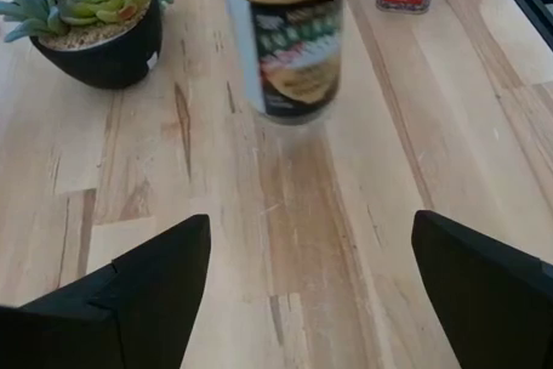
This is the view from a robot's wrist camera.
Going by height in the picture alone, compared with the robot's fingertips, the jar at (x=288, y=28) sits higher.
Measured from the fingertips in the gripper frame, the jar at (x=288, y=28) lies 0.6 centimeters to the left, 5.3 centimeters up and 9.3 centimeters forward.
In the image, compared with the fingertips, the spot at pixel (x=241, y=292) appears lower.
